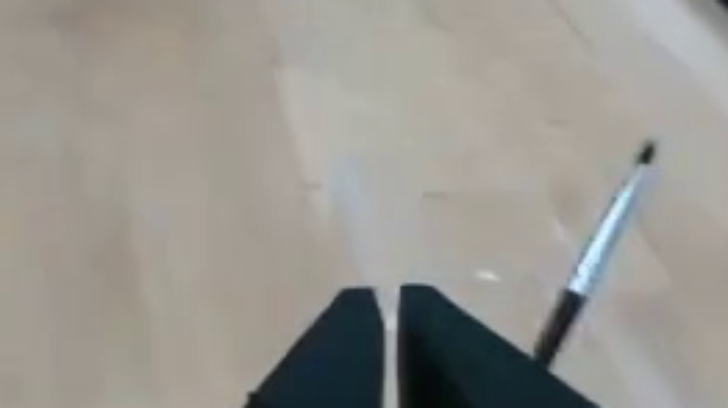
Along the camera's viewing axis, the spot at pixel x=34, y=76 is 41.9 cm out.
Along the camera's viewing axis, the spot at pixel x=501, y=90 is 47.1 cm out.
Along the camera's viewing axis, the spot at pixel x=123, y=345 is 31.1 cm out.
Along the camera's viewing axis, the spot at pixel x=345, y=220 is 37.8 cm out.
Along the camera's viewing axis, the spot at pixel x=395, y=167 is 41.0 cm out.
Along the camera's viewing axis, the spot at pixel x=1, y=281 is 32.3 cm out.
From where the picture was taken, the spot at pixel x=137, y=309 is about 32.5 cm away.
